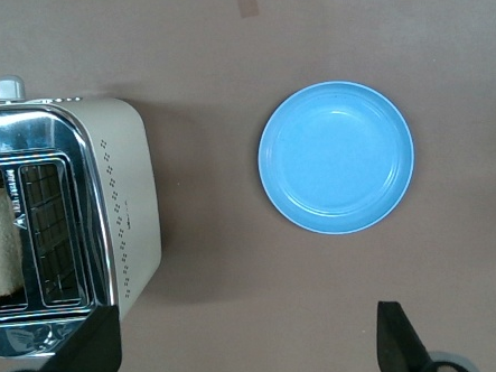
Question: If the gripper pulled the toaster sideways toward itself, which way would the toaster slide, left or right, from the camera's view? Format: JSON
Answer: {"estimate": "right"}

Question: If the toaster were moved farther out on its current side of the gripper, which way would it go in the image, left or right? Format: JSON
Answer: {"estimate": "left"}

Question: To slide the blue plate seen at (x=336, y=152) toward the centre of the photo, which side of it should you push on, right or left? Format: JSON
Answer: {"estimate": "right"}

